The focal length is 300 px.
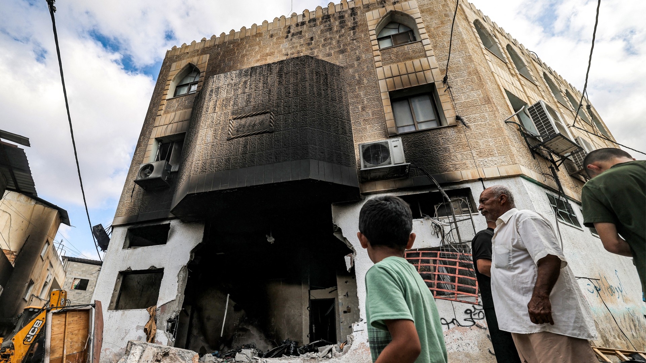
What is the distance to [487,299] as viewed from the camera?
297cm

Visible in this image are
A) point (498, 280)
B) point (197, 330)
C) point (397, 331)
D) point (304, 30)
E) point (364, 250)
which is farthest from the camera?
point (304, 30)

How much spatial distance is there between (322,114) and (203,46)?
24.3ft

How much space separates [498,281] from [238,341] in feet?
25.1

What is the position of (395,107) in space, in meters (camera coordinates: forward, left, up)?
(8.43, -2.03, 2.08)

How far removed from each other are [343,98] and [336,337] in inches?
239

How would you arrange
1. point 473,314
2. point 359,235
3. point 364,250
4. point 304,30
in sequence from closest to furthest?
point 359,235, point 473,314, point 364,250, point 304,30

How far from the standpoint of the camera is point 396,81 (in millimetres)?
8469

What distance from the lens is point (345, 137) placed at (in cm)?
718

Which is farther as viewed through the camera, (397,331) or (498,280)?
(498,280)

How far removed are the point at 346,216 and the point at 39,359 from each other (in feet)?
27.3

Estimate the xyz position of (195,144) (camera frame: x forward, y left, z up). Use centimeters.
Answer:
(757, 322, 93)

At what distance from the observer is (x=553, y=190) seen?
6.91m

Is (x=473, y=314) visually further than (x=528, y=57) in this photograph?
No

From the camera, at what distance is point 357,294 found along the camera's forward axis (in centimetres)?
599

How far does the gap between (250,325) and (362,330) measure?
4.08 metres

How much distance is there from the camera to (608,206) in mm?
2061

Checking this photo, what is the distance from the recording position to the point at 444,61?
28.1 feet

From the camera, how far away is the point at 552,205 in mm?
6570

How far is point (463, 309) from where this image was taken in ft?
17.3

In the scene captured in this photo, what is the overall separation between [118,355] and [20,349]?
1816 millimetres

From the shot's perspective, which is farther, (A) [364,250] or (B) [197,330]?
(B) [197,330]

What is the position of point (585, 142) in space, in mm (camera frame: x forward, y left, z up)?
(9922, -8700, 1289)
